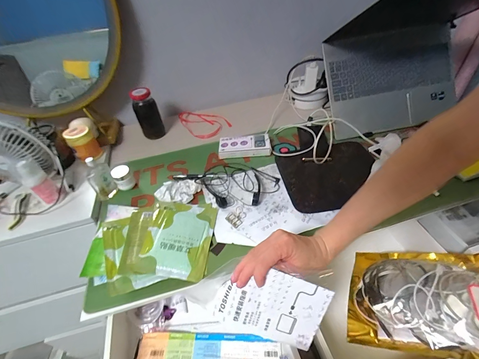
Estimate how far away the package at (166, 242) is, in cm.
47.2
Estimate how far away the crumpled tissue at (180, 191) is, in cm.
56.5
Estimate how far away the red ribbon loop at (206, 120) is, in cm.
79.6
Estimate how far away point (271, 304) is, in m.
0.33
